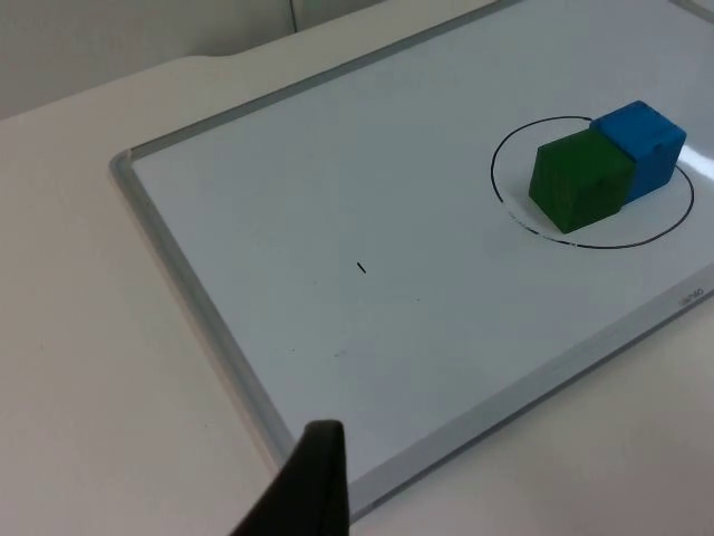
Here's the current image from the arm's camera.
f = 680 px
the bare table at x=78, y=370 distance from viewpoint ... 468 millimeters.
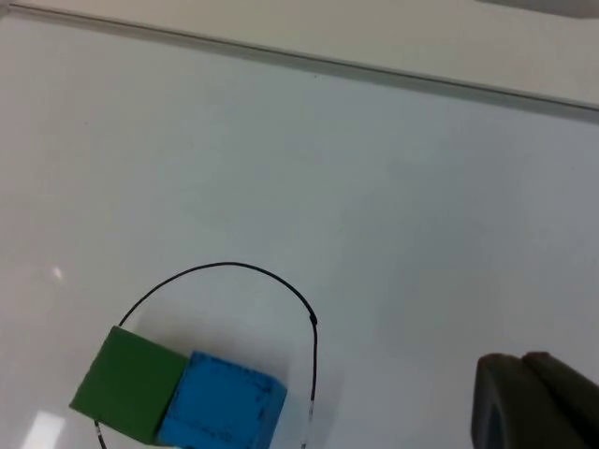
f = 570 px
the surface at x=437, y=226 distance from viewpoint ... 377 millimeters.
